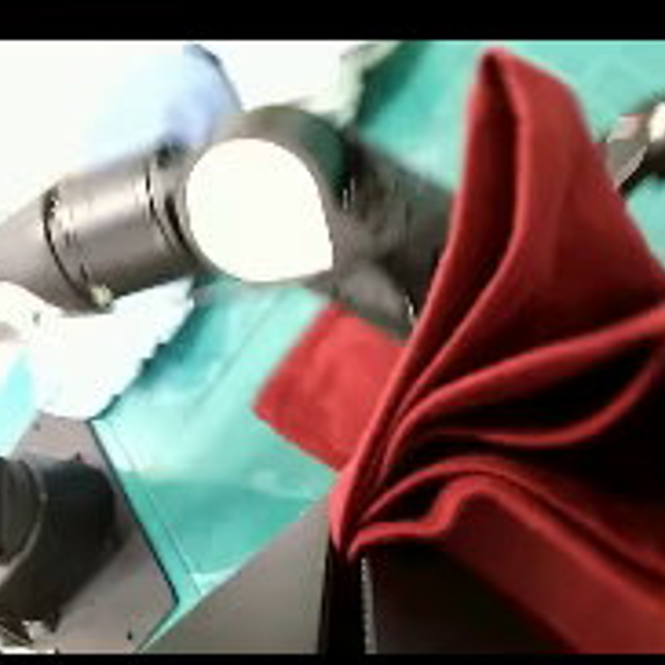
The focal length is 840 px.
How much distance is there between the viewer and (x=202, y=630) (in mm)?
106

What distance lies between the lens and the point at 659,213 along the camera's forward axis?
17.99 inches

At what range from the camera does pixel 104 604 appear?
2.111 ft

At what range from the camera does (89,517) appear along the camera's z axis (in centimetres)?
64.3

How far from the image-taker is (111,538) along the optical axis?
0.661 metres
